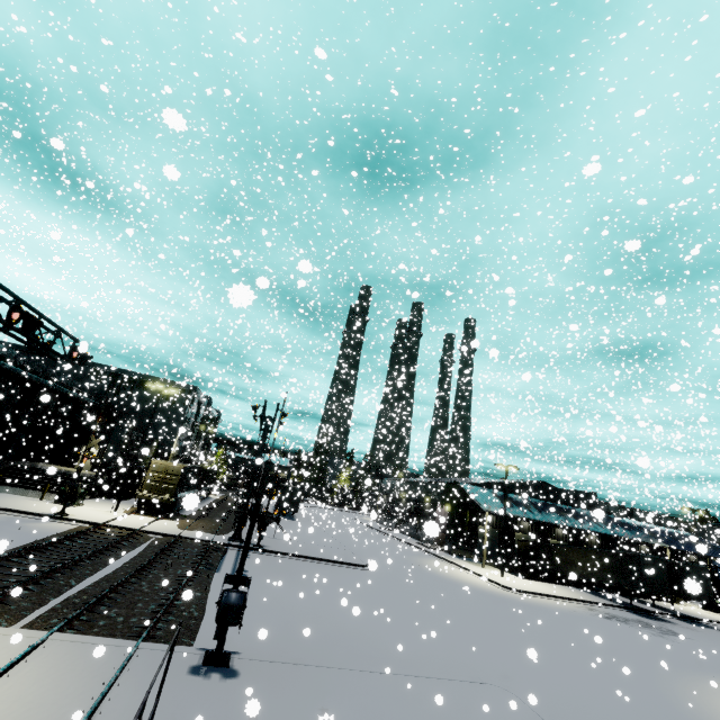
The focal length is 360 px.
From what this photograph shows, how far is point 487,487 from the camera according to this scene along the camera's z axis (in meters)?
44.6

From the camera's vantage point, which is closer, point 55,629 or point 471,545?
point 55,629

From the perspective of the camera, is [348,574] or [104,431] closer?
[348,574]

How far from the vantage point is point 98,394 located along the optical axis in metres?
48.0

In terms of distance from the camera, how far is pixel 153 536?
893 inches

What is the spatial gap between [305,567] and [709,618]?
37.8 metres

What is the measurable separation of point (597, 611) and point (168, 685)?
3154cm

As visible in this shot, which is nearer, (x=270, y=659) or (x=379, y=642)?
(x=270, y=659)

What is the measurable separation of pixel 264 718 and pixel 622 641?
22.3m

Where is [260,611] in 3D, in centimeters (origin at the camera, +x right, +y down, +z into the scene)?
(-390, 984, 1409)

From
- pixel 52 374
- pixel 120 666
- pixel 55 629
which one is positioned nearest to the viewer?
pixel 120 666

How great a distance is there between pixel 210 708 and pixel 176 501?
26777mm

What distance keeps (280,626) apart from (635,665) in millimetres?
16440

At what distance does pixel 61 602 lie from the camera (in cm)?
1152

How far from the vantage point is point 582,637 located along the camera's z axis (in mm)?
19359

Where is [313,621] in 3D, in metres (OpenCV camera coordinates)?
(-1.83, 10.26, 14.12)

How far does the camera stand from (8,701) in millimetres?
6652

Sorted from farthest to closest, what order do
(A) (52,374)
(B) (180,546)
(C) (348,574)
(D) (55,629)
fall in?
(A) (52,374) → (C) (348,574) → (B) (180,546) → (D) (55,629)

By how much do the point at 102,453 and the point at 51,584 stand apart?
31893 mm

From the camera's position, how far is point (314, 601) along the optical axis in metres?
16.6

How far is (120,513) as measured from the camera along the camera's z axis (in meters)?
26.9

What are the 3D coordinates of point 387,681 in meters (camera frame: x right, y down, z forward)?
(0.77, 9.02, 10.11)

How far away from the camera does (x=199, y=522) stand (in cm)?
2923
